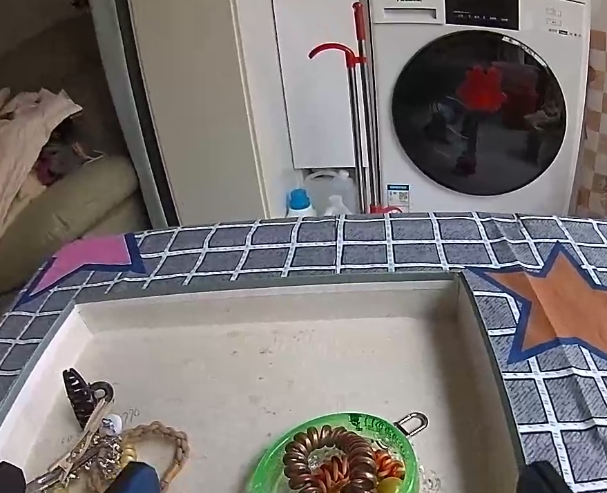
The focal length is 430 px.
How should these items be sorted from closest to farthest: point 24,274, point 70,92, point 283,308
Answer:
point 283,308
point 24,274
point 70,92

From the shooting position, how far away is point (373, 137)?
111.6 cm

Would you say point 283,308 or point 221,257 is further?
point 221,257

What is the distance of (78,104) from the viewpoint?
1.082 metres

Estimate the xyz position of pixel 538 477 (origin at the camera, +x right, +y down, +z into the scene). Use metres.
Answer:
(0.055, 0.051, 0.077)

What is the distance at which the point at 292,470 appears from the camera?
0.537ft

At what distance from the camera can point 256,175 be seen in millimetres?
1031

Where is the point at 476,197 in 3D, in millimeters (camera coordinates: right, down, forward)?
(507, -163, 1193)

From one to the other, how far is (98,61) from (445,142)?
107.7 centimetres

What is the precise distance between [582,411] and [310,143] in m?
1.185

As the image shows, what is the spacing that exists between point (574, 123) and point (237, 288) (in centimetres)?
115.4

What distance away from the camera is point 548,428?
0.604 feet

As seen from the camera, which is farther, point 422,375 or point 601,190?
point 601,190

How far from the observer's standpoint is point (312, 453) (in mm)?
172

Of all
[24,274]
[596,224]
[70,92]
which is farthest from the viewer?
[70,92]

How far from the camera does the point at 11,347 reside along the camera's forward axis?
324 mm

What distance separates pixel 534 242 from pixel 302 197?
932mm

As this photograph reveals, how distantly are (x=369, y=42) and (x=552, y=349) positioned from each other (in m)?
0.913

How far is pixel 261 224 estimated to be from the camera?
424 millimetres

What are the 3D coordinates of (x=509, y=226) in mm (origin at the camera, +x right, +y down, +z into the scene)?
(191, -26, 369)

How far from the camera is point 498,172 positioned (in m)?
1.136

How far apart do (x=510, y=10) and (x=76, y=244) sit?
1.108 m

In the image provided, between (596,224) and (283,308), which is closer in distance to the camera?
(283,308)
